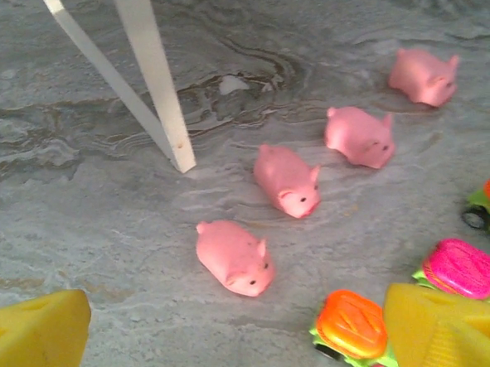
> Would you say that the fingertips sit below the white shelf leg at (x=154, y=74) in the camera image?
yes
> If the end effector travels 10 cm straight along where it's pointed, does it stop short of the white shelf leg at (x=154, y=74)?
no
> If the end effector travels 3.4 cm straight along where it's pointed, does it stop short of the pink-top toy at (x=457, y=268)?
yes
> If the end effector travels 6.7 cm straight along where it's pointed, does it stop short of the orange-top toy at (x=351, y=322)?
no
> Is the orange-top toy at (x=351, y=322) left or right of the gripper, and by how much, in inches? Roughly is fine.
right: 2
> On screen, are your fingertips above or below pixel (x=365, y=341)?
above
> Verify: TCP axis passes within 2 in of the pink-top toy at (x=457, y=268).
no
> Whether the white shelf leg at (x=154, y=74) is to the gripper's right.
no
